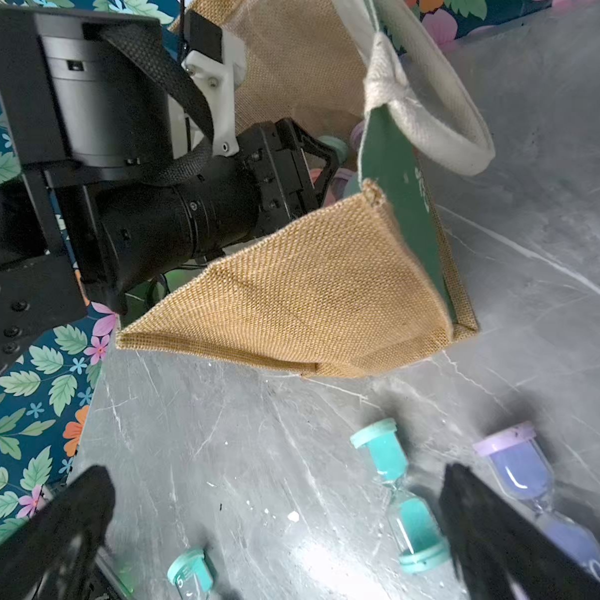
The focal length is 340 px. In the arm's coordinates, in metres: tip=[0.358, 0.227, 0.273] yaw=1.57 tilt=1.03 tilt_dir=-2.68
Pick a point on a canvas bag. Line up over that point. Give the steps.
Canvas bag: pixel (326, 301)
Going straight down, the gripper lands at: (452, 463)
Gap right in the picture ≈ -0.023 m
Gap up in the picture ≈ 0.089 m
Picture right, in the arm's axes = (cos(yaw), sin(yaw)) = (cos(1.57), sin(1.57)) = (0.001, 1.000)
Picture up, in the arm's axes = (-sin(yaw), cos(yaw)) = (-1.000, 0.001)
Move = gap right * picture right + gap up * picture up = -0.023 * (0.001, 1.000) + 0.089 * (-1.000, 0.001) = (-0.089, -0.023) m
Target = tip + move = (0.358, 0.227) + (-0.089, -0.023) = (0.269, 0.204) m
Length of the move = sqrt((-0.089)^2 + (-0.023)^2) = 0.092 m
Already lined up (within 0.02 m)? 0.092 >= 0.02, so no
